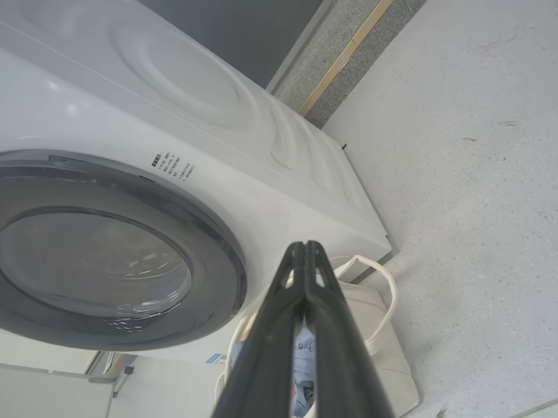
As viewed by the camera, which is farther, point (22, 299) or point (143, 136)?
point (22, 299)

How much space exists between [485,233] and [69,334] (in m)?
0.868

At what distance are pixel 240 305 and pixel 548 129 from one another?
68.3 centimetres

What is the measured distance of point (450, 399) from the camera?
41.1cm

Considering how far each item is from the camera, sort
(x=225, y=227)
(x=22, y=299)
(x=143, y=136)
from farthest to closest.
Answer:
(x=22, y=299)
(x=225, y=227)
(x=143, y=136)

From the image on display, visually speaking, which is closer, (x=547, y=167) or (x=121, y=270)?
(x=547, y=167)

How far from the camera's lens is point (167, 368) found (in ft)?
4.866

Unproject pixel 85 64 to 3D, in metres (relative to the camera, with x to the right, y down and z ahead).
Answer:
(-0.224, -0.168, 0.359)

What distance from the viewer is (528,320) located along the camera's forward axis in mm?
373

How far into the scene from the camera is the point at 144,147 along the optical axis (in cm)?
40.0

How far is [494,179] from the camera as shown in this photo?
0.515 m

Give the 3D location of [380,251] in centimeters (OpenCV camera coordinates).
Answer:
(21.9, 9.0, 59.6)

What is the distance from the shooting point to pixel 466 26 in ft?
2.482

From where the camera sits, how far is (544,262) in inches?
15.28

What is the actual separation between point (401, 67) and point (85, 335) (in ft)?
3.739

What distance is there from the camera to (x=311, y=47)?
1.285 meters

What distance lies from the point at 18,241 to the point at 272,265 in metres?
0.438

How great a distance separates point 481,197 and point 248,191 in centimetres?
44.5

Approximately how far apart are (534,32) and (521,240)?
487mm

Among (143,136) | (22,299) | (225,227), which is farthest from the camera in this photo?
(22,299)

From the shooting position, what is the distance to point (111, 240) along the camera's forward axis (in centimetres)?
53.8

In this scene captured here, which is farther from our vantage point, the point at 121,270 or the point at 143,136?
the point at 121,270

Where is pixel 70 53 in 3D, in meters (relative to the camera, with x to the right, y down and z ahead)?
(-0.239, -0.178, 0.354)
